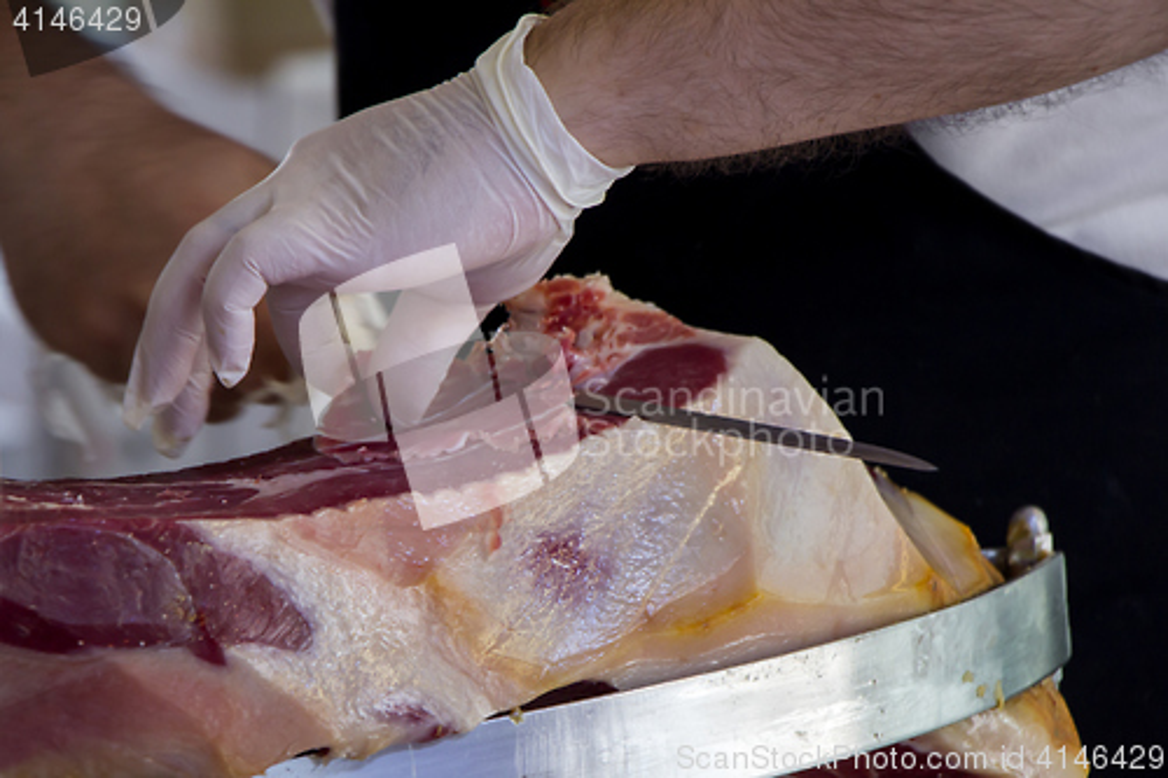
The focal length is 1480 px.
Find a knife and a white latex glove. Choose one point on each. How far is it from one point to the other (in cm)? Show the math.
Knife: pixel (751, 428), depth ≈ 53.8 cm
White latex glove: pixel (367, 223), depth ≈ 54.8 cm
Gap across the image ≈ 15.9 cm
Depth gap = 54.8 - 53.8 = 1.0 cm
Distance = √(gap across the image² + depth gap²) = √(15.9² + 1.0²) = 15.9 cm
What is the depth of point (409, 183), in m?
0.554
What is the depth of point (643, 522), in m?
0.526
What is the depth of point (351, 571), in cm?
47.8
